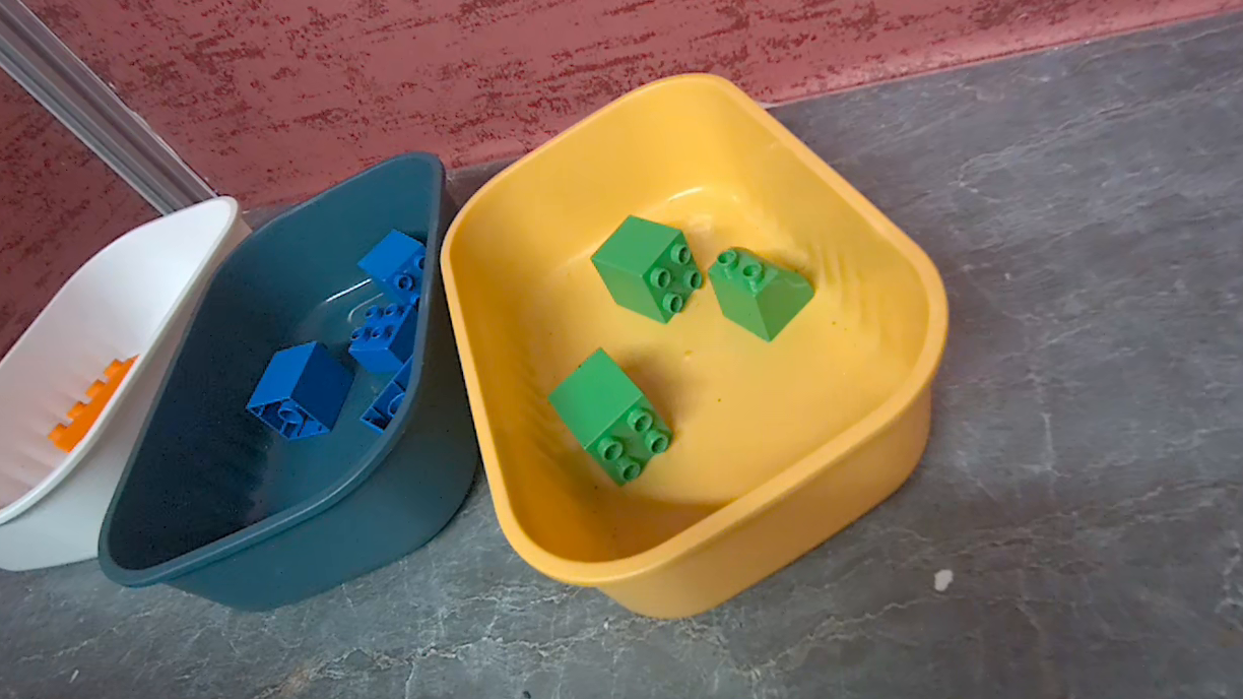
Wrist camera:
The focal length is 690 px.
in this photo, which way does the teal tub seen at (313, 551) have to slide to end up at the white tub seen at (28, 530): right or left?
Answer: Left.
Measured against the white tub seen at (28, 530), does the yellow tub seen at (725, 551) sit left or right in the frame?
Answer: Right.
Would the yellow tub seen at (725, 551) be narrow enough to fit between fingers spread 31 cm apart? (Y/N)
Answer: Y.
which direction in depth does the yellow tub seen at (725, 551) travel to get to the white tub seen at (28, 530): farther from the camera or closer to it?
Answer: Farther.
